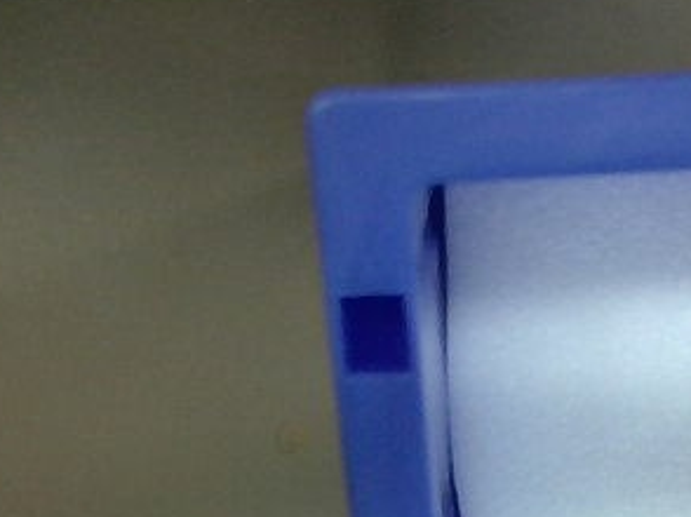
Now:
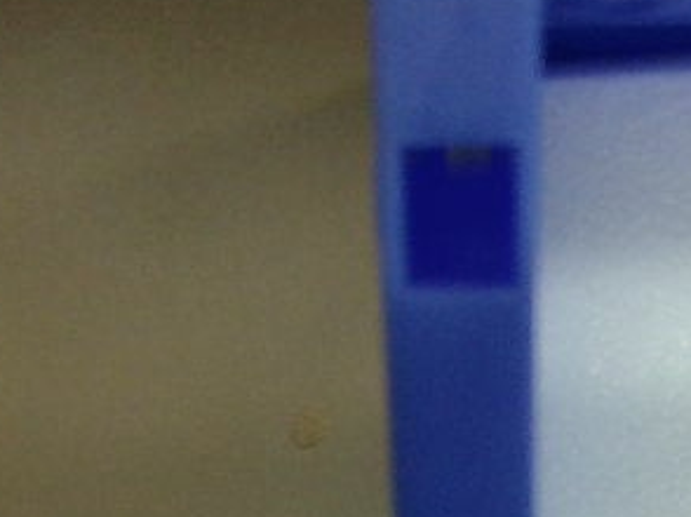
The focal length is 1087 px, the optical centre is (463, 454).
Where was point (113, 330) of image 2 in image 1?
[131, 368]
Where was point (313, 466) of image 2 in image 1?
[293, 469]
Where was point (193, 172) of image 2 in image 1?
[190, 244]
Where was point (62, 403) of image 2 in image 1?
[91, 426]
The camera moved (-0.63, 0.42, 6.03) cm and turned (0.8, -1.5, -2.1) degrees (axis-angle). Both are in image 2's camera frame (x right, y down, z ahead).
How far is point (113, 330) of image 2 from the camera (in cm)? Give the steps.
Same point in image 1: (131, 368)
Lens distortion: small
Without the rotation = (131, 368) rotated by (-0.8, 1.5, 2.1) degrees = (165, 372)
Shift in x = 165 − 113 = 52 px
Pixels from centre = 165 − 463 = -298 px
Depth = (focal length × move right − pixels from centre × move ahead) / shift = (1087 × (-0.63) − (-298) × 6.03) / 52 = (-684.81 − (-1796.94)) / 52 = 1112.13 / 52 = 21.4 cm
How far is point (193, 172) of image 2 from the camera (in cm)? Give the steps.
Same point in image 1: (190, 244)
Lens distortion: small
Without the rotation = (190, 244) rotated by (-0.8, 1.5, 2.1) degrees = (228, 252)
Shift in y = 252 − 172 = 80 px
Pixels from centre = 252 − 454 = -202 px
Depth = (focal length × move down − pixels from centre × move ahead) / shift = (1087 × 0.42 − (-202) × 6.03) / 80 = (456.54 − (-1218.06)) / 80 = 1674.6 / 80 = 20.9 cm
